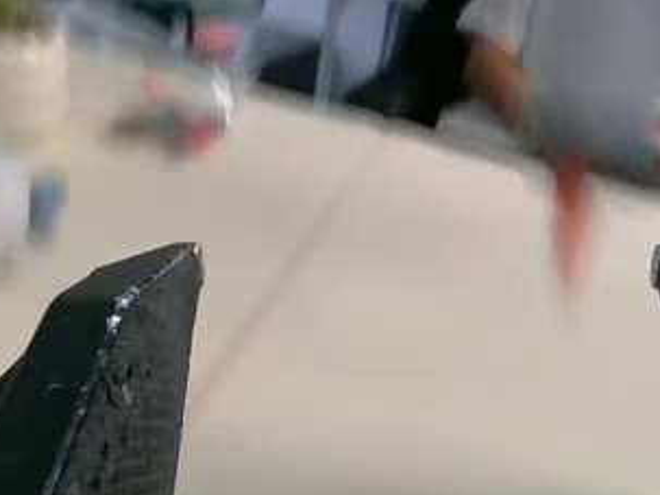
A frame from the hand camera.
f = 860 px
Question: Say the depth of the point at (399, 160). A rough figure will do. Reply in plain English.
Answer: The depth is 29 in.

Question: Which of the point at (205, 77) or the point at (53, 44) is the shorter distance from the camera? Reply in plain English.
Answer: That would be the point at (53, 44).

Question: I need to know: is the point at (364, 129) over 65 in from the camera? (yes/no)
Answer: No.

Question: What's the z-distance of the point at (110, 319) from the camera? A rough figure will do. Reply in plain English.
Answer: It's 3 in away.

